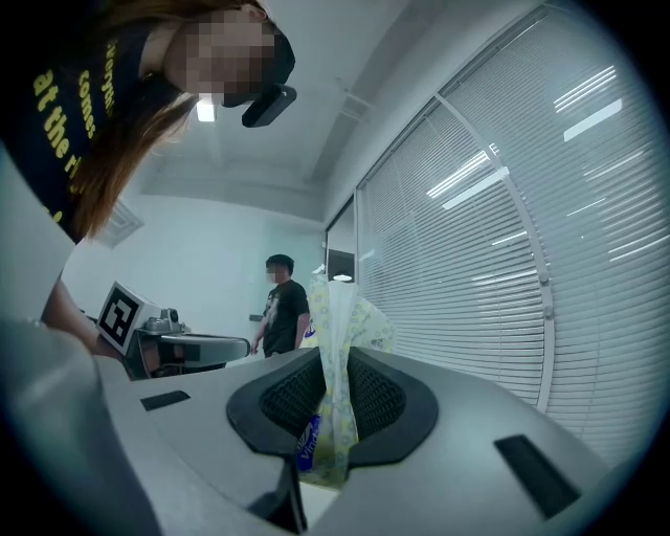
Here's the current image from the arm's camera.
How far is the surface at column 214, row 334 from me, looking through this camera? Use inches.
Depth: 59.9 in.
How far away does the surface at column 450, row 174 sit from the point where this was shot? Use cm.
Somewhere near 62.3 cm.
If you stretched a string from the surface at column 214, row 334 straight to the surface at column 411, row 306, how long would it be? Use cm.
Around 206.6 cm.
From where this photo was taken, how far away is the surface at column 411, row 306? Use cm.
78.0 cm from the camera.
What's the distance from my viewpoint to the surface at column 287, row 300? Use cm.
135.8 cm.
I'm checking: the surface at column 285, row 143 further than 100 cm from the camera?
yes
